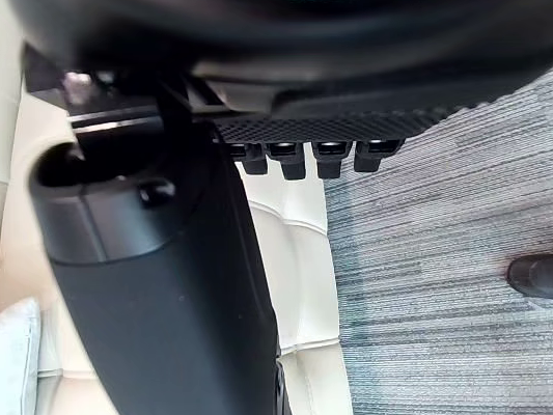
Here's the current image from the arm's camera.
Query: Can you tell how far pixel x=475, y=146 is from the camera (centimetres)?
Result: Approx. 58.2 centimetres.
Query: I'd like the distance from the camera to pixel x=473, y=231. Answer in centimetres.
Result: Approx. 55.4 centimetres.
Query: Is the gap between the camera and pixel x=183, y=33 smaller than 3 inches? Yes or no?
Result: Yes.
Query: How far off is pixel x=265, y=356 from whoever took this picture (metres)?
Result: Approx. 0.065 metres.
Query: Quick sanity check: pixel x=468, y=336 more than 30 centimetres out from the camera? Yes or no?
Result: Yes.
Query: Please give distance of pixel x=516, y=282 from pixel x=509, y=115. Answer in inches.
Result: Approx. 12.0 inches.
